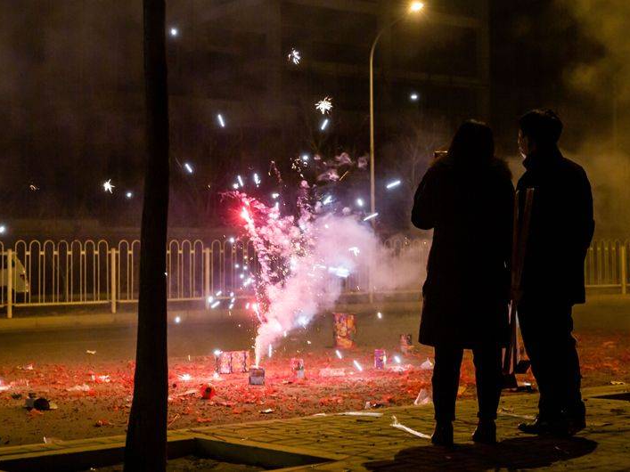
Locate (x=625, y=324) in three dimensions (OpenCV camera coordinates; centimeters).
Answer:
(550, 157, 1696)

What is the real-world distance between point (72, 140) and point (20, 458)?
29719 millimetres

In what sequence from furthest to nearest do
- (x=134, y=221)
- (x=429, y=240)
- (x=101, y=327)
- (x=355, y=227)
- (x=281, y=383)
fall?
(x=134, y=221) → (x=429, y=240) → (x=355, y=227) → (x=101, y=327) → (x=281, y=383)

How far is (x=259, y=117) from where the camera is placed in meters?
40.5

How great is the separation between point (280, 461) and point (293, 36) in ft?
155

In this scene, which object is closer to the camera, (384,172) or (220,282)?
(220,282)

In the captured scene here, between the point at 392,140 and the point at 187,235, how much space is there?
77.0 feet

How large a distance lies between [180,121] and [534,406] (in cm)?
3077

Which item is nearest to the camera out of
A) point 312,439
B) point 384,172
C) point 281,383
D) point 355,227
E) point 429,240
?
point 312,439

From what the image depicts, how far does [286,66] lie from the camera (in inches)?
1820

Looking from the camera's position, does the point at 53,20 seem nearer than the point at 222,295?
Yes

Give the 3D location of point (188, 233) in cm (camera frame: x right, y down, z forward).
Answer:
(-333, -6, 2526)

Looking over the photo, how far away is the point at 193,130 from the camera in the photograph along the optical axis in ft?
120

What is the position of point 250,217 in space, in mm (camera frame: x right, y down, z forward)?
(-968, -276, 14479)

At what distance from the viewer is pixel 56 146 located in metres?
32.3

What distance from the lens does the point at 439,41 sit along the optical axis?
57.3 meters

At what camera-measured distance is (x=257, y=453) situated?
197 inches

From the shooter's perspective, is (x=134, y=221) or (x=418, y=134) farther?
(x=418, y=134)

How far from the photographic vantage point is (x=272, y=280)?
14.6m

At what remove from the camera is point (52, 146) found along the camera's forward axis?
105ft

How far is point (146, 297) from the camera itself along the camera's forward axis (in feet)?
14.6

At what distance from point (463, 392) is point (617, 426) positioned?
2.54 meters

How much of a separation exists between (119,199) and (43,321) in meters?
20.2
